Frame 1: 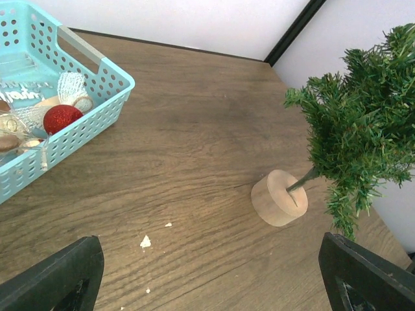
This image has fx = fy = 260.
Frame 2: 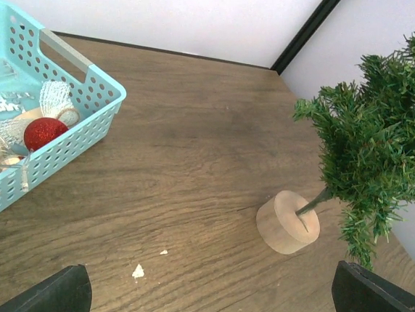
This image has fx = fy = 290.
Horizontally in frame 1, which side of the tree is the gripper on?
Left
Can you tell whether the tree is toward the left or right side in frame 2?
Right
